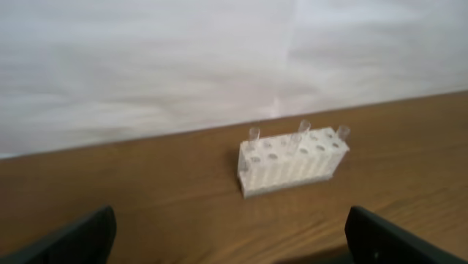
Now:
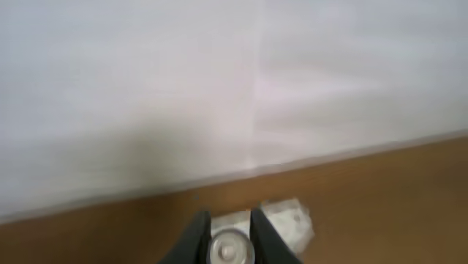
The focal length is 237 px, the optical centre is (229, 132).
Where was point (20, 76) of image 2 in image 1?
out of view
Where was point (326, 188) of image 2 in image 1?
[349, 130]
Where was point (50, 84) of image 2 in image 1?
out of view
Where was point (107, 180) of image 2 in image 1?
[130, 114]
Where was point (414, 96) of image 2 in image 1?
[435, 36]
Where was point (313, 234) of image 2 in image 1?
[343, 168]
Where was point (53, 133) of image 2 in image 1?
[84, 40]
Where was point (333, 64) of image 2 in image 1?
out of view
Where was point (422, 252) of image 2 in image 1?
[449, 181]
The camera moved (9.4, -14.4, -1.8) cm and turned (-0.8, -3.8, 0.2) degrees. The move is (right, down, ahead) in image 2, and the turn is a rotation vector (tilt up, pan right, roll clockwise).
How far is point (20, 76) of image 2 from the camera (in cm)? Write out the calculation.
Same point in image 1: out of view, so can't triangulate
Depth by eye ≈ 31.1 cm
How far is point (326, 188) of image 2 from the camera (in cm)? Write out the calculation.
Same point in image 1: (349, 130)
Lens distortion: small
Without the rotation = (349, 130) rotated by (0.8, 3.8, -0.2) degrees = (369, 126)
Disparity in y = 126 - 188 = -62 px
Pixels from centre = 126 - 132 = -6 px
Depth = (focal length · move down - pixels from centre · move ahead) / disparity = (237 · (-14.4) - (-6) · (-1.8)) / (-62) = (-3412.8 - 10.8) / (-62) = -3423.6 / (-62) = 55.2 cm
